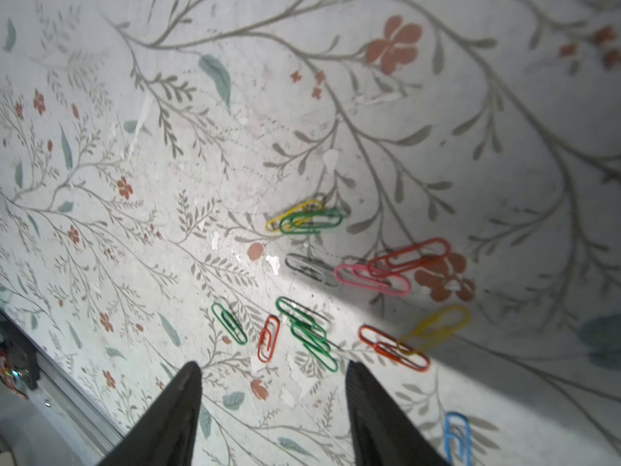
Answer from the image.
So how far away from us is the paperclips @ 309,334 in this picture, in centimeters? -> Around 12.8 cm.
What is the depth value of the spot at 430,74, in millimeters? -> Around 87 mm.
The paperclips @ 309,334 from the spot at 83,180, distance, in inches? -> Around 7.4 in.
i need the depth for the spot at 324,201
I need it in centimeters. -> Around 10.9 cm.
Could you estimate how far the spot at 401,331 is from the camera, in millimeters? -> Around 111 mm.
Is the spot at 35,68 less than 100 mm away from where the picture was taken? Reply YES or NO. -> NO.
